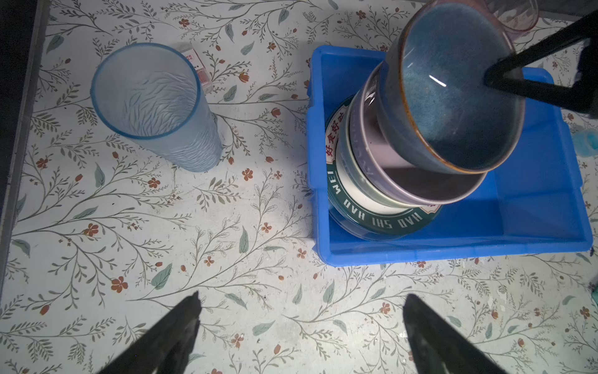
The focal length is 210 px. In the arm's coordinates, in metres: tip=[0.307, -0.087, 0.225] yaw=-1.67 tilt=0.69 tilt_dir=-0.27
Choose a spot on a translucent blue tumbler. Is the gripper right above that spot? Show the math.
Translucent blue tumbler: pixel (155, 107)
Going straight down, the gripper lands at: (275, 259)
Error right in the picture ≈ -0.145 m
Error up in the picture ≈ 0.164 m
Picture right, in the arm's axes = (cos(yaw), sin(yaw)) = (cos(-1.67), sin(-1.67)) = (-0.099, -0.995)
Picture up, in the arm's axes = (-sin(yaw), cos(yaw)) = (0.995, -0.099)
Move = error right × picture right + error up × picture up = -0.145 × (-0.099, -0.995) + 0.164 × (0.995, -0.099) = (0.178, 0.128) m
Target = tip + move = (0.307, -0.087) + (0.178, 0.128) = (0.485, 0.041) m
Distance to move = √(0.178² + 0.128²) = 0.219 m
Lined up (within 0.02 m)? 0.219 ≥ 0.02, so no
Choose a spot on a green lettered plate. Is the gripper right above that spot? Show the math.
Green lettered plate: pixel (381, 223)
Going straight down, the gripper lands at: (275, 259)
Error right in the picture ≈ 0.139 m
Error up in the picture ≈ 0.046 m
Picture right, in the arm's axes = (cos(yaw), sin(yaw)) = (cos(-1.67), sin(-1.67)) = (-0.099, -0.995)
Picture up, in the arm's axes = (-sin(yaw), cos(yaw)) = (0.995, -0.099)
Move = error right × picture right + error up × picture up = 0.139 × (-0.099, -0.995) + 0.046 × (0.995, -0.099) = (0.032, -0.143) m
Target = tip + move = (0.307, -0.087) + (0.032, -0.143) = (0.339, -0.230) m
Distance to move = √(0.032² + (-0.143)²) = 0.147 m
Lined up (within 0.02 m)? 0.147 ≥ 0.02, so no
